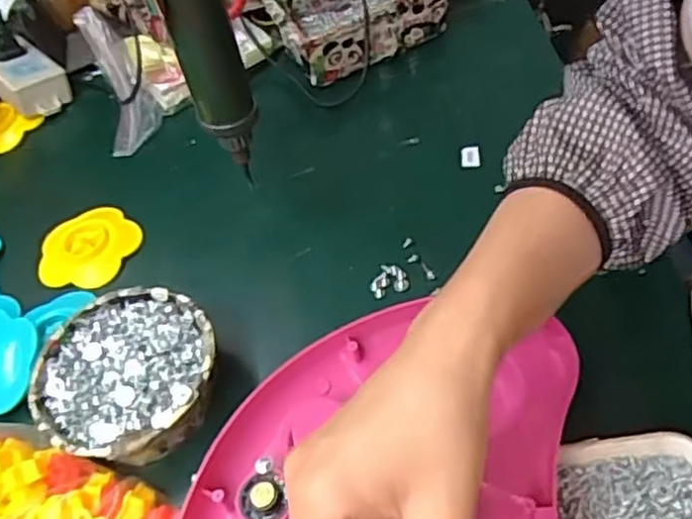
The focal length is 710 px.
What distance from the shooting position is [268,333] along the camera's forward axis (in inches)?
19.53

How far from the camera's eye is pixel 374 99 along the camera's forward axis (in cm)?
62.0

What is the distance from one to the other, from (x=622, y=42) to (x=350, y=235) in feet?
0.77

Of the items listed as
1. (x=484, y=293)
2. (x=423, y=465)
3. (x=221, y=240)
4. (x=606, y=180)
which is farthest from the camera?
(x=221, y=240)

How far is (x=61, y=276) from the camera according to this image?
54.5 cm

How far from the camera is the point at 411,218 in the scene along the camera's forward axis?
53.1cm

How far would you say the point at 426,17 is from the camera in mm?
646

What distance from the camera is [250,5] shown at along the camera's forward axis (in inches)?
28.33

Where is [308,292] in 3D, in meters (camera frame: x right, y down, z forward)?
(-0.027, 0.024, 0.513)

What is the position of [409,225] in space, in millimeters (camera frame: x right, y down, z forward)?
(47, -25, 527)

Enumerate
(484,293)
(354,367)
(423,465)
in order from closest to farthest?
(423,465)
(484,293)
(354,367)

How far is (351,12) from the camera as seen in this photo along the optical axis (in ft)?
2.30

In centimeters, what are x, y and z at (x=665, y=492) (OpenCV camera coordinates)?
(16.6, 12.1, 37.0)

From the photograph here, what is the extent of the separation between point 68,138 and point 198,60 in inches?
11.24

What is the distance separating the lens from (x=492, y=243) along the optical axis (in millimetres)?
338

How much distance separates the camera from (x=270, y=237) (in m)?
0.55

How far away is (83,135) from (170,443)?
354mm

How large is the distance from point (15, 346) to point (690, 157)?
446 mm

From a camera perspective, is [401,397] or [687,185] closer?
[401,397]

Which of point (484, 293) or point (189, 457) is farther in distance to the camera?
point (189, 457)

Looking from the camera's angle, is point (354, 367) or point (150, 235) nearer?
point (354, 367)

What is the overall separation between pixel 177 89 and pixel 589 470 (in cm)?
47.7

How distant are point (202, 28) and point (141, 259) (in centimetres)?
19.8
